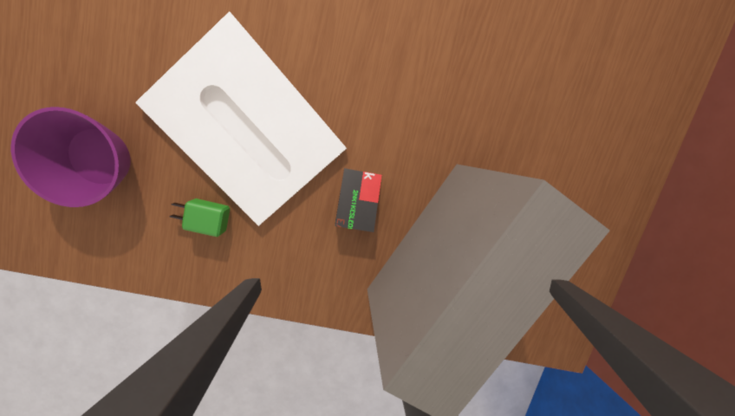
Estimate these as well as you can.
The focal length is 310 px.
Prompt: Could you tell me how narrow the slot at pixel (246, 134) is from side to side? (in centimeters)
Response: roughly 2.6 cm

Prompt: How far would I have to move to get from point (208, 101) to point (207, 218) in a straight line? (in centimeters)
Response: roughly 11.4 cm

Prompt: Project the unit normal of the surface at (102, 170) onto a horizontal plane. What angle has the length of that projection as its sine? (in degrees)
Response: roughly 0°

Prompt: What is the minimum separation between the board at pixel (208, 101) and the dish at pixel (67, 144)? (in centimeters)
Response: roughly 3.3 cm

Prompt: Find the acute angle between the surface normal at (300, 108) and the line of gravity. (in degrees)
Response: roughly 0°

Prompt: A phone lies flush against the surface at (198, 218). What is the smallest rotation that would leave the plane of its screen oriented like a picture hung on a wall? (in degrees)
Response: roughly 90°

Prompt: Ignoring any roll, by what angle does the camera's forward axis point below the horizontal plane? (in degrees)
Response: roughly 77°

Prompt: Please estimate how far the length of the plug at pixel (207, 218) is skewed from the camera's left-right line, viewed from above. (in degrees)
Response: roughly 15°

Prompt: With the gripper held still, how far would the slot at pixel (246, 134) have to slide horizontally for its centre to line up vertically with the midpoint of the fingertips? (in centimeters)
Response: roughly 13.0 cm

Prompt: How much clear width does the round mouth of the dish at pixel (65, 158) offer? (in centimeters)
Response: roughly 8.0 cm

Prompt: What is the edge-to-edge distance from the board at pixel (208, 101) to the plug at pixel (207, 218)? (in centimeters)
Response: roughly 1.0 cm

